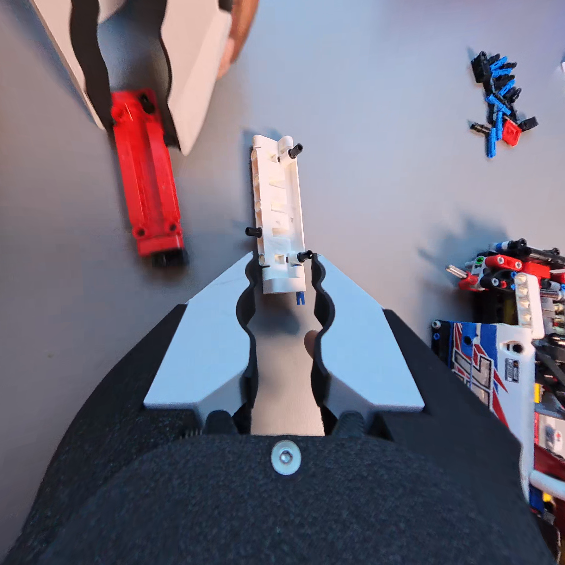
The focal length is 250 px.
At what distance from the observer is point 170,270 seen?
0.471 feet

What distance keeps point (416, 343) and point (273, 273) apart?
0.282 ft

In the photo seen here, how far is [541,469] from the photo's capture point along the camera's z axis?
0.133 metres

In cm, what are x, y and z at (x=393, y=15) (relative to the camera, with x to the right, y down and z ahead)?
(8.7, -21.0, 19.6)

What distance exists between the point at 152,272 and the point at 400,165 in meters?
0.185

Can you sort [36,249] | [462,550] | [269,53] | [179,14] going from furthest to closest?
[269,53], [36,249], [179,14], [462,550]

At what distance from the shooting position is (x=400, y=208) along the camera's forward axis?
184mm

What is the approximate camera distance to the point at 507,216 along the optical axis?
208 mm

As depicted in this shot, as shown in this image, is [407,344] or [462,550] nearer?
[462,550]

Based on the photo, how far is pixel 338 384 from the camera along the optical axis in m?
0.068

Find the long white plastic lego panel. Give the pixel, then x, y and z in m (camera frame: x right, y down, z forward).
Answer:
(278, 212), at (-0.002, -0.043, 0.155)

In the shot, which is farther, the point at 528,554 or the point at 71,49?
the point at 71,49

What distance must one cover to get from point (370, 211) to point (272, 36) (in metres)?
0.135

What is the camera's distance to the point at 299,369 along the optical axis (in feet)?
0.513

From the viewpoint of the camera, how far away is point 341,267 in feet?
0.554

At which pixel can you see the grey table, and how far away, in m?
(362, 113), 0.182 m

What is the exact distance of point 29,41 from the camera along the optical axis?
136 millimetres

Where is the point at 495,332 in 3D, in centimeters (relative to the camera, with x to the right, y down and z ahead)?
(12.6, 2.9, 14.9)

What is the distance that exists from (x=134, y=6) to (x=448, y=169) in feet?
0.772

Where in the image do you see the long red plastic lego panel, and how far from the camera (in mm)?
(146,185), 138 mm
